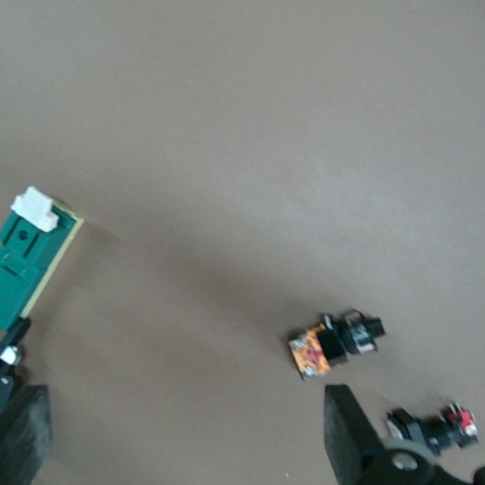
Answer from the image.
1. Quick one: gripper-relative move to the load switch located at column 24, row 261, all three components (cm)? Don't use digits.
fifteen centimetres to the left, zero centimetres up, twenty-five centimetres forward
